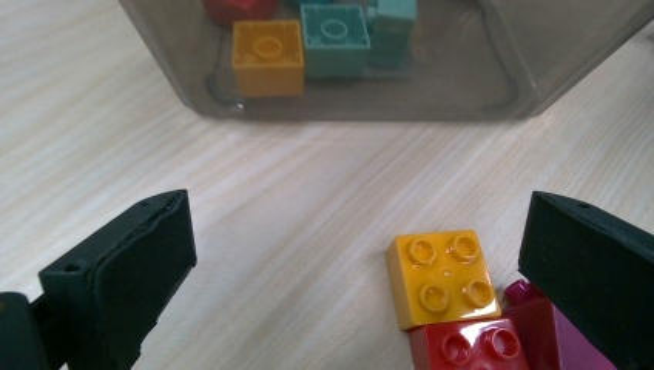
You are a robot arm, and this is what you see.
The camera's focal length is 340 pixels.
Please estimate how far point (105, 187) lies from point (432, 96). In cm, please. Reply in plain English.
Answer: It comes to 15.4 centimetres.
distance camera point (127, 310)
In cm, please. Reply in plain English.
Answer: Around 6.2 centimetres.
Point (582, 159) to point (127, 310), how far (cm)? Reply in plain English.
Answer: They're about 20.5 centimetres apart.
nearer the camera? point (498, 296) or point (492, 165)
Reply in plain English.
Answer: Point (498, 296) sits closer.
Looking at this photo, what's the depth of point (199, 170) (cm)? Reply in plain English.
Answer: That's 15.5 centimetres.
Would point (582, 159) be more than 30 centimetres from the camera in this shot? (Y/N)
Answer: N
